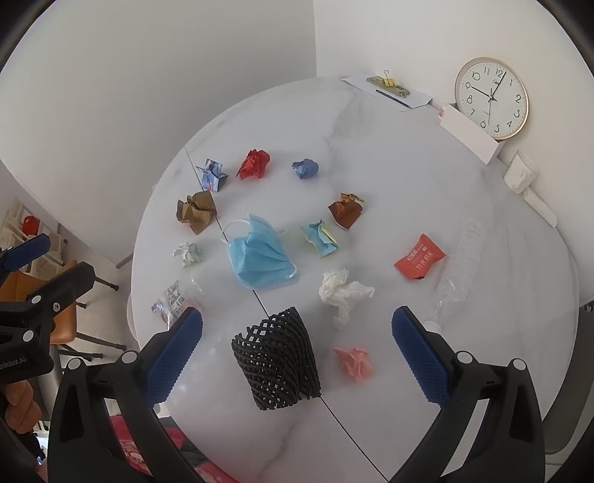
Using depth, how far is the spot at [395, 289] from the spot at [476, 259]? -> about 18.0 cm
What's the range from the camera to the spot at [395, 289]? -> about 33.3 cm
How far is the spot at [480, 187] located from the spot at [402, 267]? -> about 34.4 cm
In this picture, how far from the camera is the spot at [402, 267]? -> about 34.1 cm
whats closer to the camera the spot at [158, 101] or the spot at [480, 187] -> the spot at [480, 187]
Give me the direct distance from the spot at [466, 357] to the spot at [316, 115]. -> about 64.1 cm
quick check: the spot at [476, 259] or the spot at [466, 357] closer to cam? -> the spot at [466, 357]
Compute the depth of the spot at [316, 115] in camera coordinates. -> about 56.3 cm
